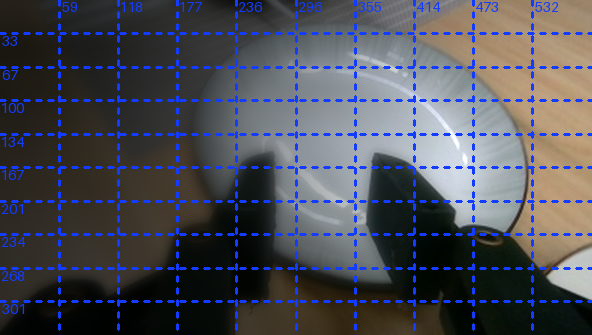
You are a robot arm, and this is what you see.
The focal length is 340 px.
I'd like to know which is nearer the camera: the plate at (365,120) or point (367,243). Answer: It's point (367,243).
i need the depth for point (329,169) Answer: That's 8.0 in.
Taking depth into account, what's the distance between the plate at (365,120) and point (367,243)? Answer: ~3.3 in
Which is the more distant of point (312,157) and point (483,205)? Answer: I think point (312,157).
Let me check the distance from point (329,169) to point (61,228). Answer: Looks like 6.0 in.
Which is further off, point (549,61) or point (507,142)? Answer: Point (549,61) is further.
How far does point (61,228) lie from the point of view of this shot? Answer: Roughly 7.0 in.
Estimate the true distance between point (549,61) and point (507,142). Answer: It's about 6.7 in.
